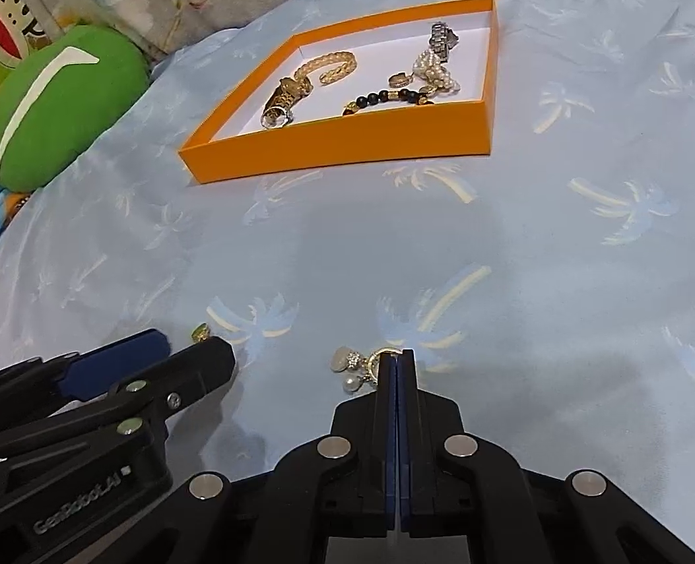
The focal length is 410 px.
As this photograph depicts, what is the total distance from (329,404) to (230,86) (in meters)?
0.390

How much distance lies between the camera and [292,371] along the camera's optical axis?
0.503 feet

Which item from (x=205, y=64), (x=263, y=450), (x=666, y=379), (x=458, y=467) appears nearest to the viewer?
(x=458, y=467)

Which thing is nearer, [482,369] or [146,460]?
[146,460]

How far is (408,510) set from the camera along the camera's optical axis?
0.067 meters

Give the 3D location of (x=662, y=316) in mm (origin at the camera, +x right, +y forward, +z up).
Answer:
(106, 109, -13)

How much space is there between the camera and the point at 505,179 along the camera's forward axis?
0.582ft

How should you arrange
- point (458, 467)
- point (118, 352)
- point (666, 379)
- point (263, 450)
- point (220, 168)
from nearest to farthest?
point (458, 467) → point (666, 379) → point (263, 450) → point (118, 352) → point (220, 168)

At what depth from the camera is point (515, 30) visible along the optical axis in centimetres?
27.6

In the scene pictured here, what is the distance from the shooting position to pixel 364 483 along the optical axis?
73mm

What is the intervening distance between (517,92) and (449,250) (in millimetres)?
138

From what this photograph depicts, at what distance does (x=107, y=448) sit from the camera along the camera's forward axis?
0.074 m

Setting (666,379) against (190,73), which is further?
(190,73)

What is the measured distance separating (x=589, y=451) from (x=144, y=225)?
0.299 m

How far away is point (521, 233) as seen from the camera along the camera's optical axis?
6.08 inches

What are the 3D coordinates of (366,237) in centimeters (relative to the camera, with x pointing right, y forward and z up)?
(0.9, 18.5, 2.0)

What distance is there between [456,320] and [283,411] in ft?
0.233

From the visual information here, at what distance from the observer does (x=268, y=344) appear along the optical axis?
0.166 m

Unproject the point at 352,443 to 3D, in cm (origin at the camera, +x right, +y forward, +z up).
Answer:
(0.0, 8.0, -3.3)

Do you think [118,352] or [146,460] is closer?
[146,460]

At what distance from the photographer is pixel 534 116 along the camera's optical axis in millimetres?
201

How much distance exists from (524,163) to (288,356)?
0.464 ft

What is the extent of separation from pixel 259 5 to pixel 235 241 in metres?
0.501
